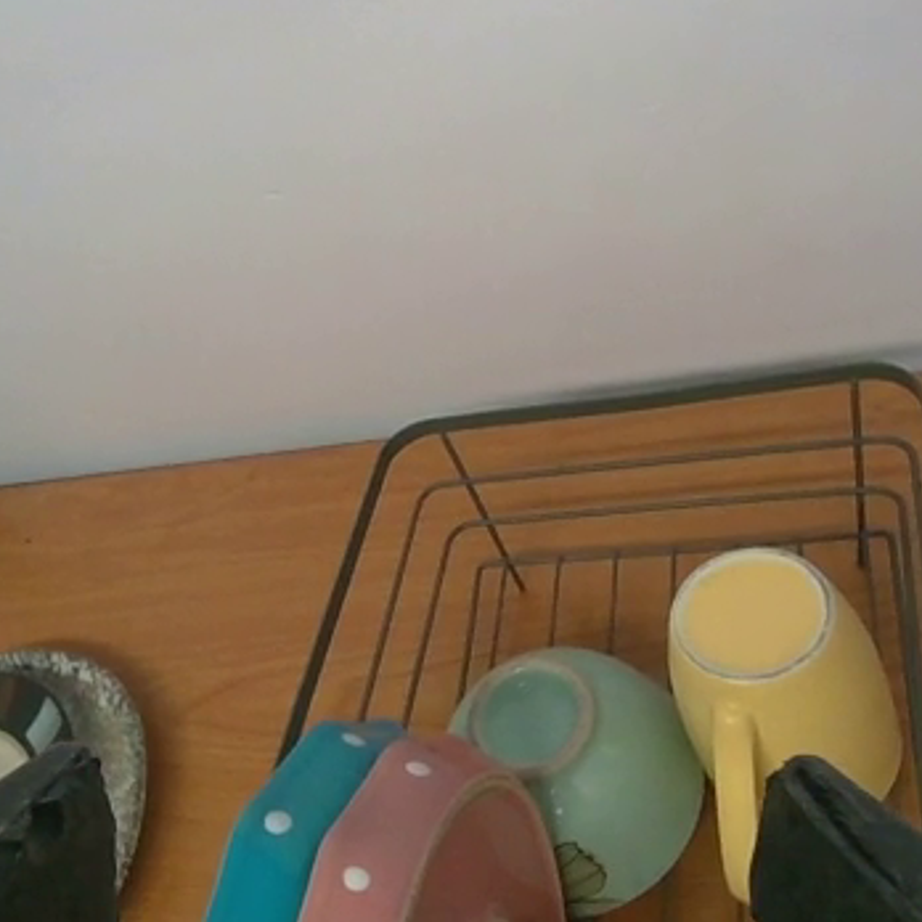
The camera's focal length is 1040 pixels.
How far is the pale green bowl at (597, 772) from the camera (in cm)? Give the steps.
Physical size: about 10.2 cm
Edge pixels: (524, 655), (664, 874)
Size in pixels = sqrt((664 - 524)^2 + (874 - 655)^2) = 260 px
Distance = focal length * physical size / size in pixels = 1040 * 10.2 / 260 = 40.8 cm
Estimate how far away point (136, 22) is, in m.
0.529
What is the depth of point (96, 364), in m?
0.736
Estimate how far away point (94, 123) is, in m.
0.582
